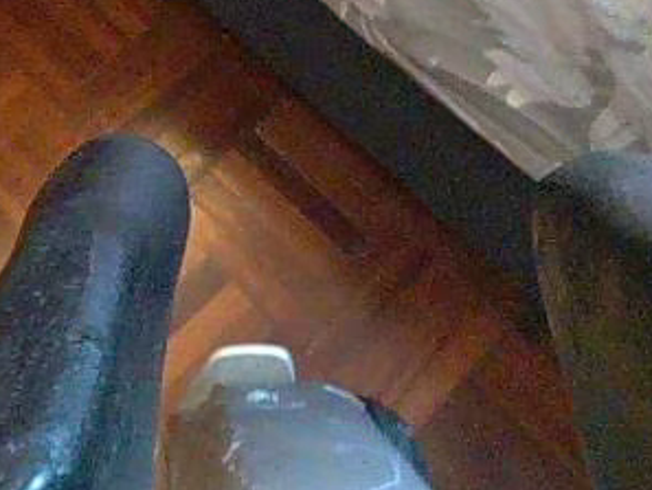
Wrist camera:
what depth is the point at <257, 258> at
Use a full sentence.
Measured from the camera, the point at <257, 258> is 68.8 centimetres away.
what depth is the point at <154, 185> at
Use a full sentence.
Measured from the camera, the point at <154, 185> is 9.1 centimetres away.
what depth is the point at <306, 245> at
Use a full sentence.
Measured from the camera, the point at <306, 245> is 69.4 centimetres away.
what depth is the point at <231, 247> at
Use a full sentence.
Measured from the camera, the point at <231, 247> is 68.8 centimetres away.
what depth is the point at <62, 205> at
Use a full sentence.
Measured from the camera, the point at <62, 205> is 8.2 centimetres away.
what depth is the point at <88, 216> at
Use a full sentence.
Measured from the camera, the point at <88, 216> is 7.9 centimetres away.
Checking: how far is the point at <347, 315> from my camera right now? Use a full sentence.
Seen from the camera, the point at <347, 315> lies at a depth of 68.4 centimetres.
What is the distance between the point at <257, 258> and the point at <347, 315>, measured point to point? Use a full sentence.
The Euclidean distance from the point at <257, 258> to the point at <347, 315> measures 8.1 centimetres.
